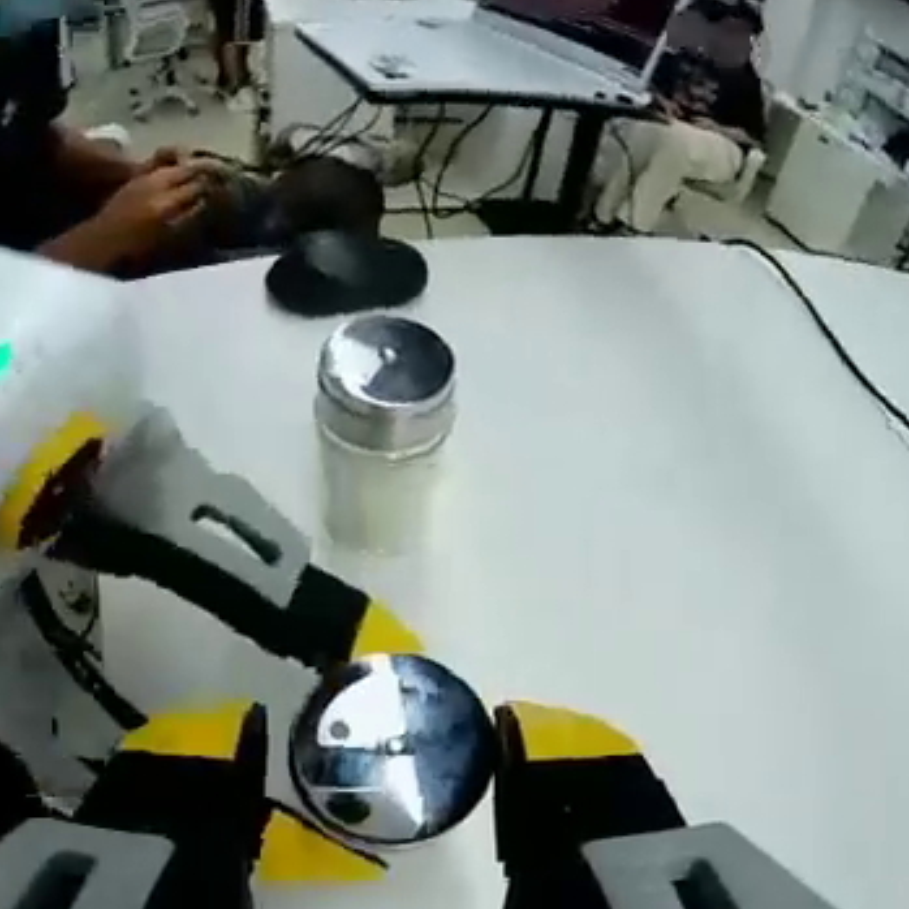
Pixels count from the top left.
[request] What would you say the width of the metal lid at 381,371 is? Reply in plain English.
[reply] A grasp on the metal lid at 381,371 requires a jaw opening of about 1.6 inches.
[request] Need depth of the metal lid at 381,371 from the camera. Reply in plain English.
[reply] The range from the camera to the metal lid at 381,371 is 6.6 inches.
